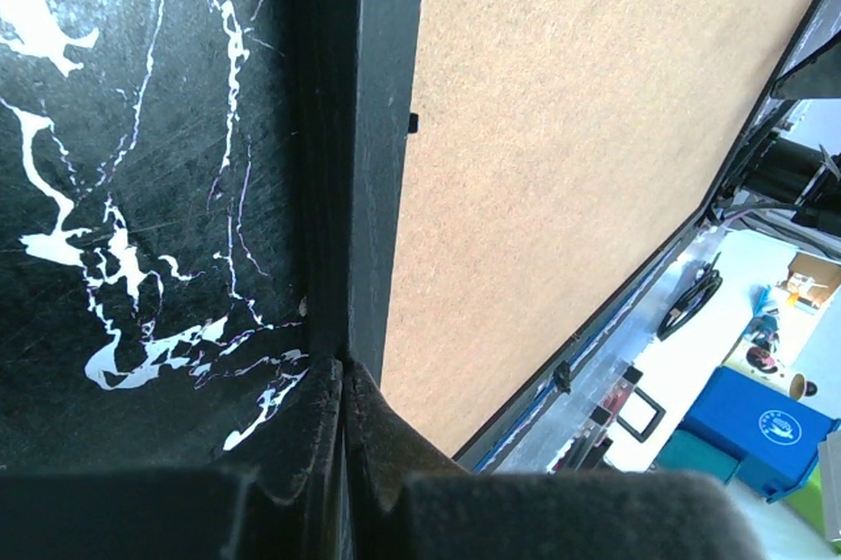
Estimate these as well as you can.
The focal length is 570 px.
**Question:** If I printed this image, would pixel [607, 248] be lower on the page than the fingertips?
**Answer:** No.

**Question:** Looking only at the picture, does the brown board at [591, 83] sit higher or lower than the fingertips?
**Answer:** Higher.

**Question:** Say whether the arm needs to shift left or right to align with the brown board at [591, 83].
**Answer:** Right.

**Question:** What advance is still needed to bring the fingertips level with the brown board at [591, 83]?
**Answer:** Roughly 9.5 centimeters.

